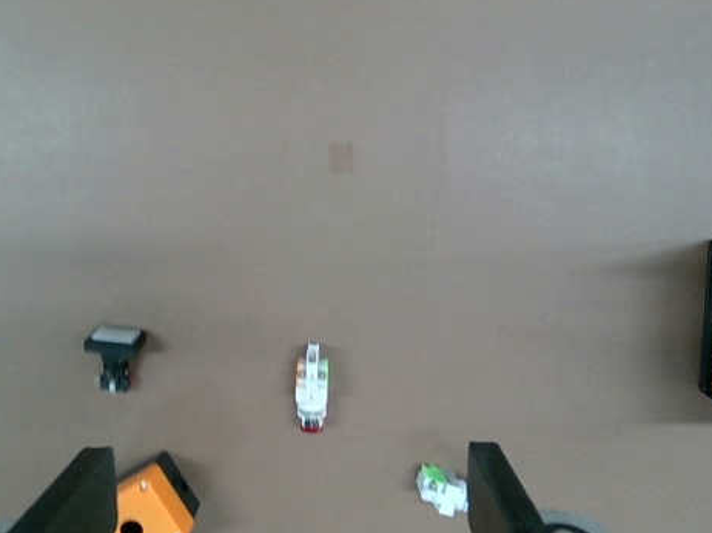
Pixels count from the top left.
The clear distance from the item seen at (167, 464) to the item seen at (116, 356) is 7.4 cm.
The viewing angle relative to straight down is 9 degrees.
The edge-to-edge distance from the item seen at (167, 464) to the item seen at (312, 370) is 13.6 cm.
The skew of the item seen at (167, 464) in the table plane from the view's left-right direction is 57 degrees.
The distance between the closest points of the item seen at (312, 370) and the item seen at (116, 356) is 15.1 cm.
